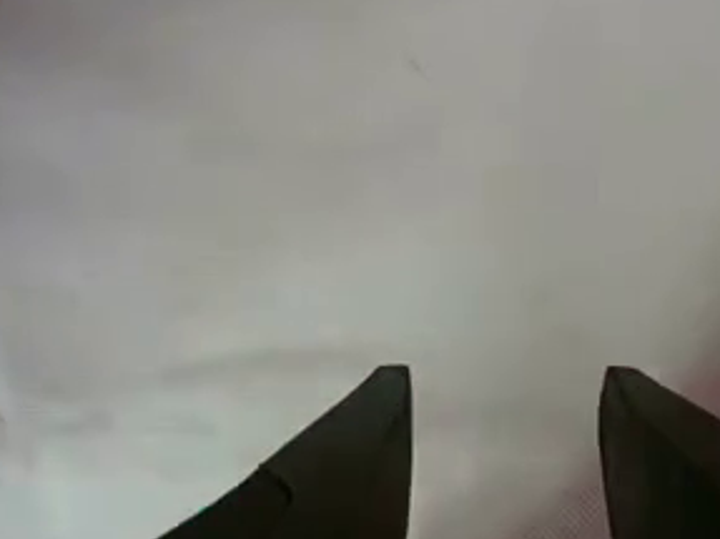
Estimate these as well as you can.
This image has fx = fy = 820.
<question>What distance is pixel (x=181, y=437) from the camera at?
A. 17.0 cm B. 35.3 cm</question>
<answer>A.</answer>
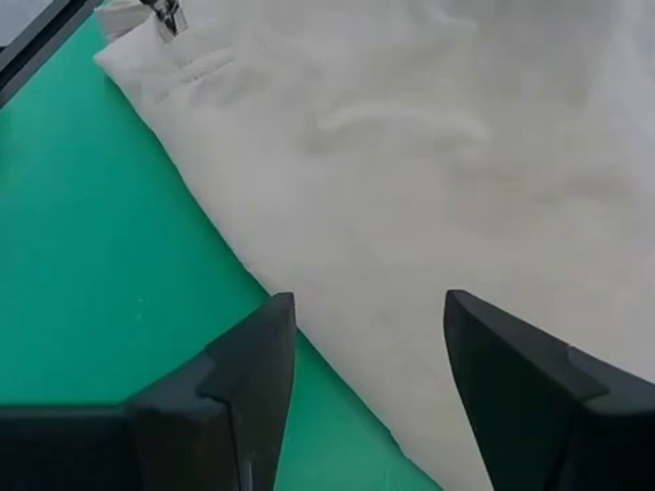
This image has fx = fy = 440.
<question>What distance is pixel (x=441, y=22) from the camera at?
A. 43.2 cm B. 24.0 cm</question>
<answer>B.</answer>
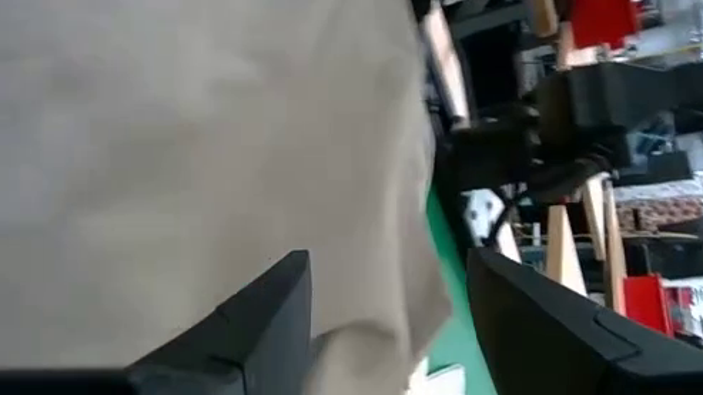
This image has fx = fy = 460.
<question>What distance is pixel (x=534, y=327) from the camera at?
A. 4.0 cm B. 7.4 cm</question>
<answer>B.</answer>
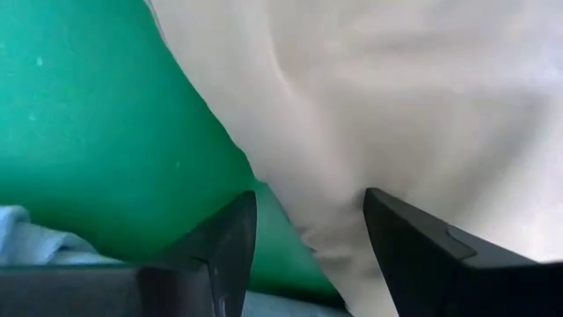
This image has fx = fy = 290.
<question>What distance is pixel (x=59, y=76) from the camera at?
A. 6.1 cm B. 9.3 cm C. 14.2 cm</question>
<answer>B.</answer>
